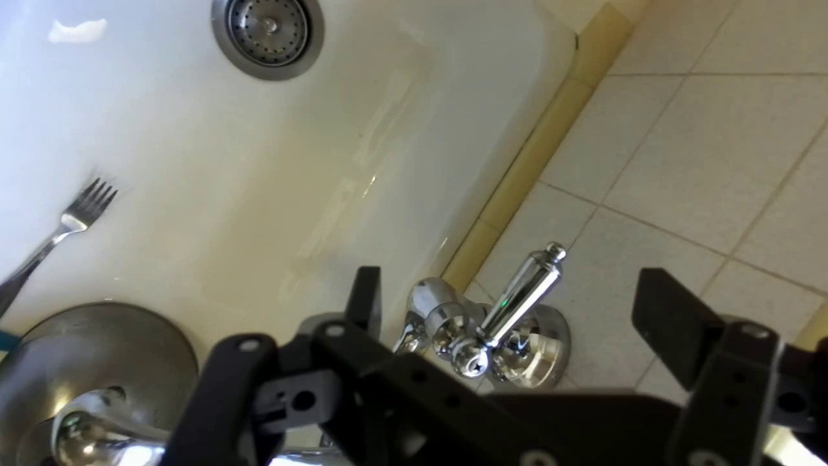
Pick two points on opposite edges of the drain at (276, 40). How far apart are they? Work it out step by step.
Actual span: about 10.6 cm
Edge pixels: (217, 40), (321, 40)
Span in pixels = 321 - 217 = 104 px
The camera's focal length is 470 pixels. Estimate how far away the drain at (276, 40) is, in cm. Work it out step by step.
Depth = focal length * actual span / span in pixels = 470 * 10.6 / 104 = 47.9 cm
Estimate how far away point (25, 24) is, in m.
0.436
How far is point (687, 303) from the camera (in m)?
0.130
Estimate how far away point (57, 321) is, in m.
0.495
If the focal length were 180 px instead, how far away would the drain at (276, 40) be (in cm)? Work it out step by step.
Depth = focal length * actual span / span in pixels = 180 * 10.6 / 104 = 18.3 cm
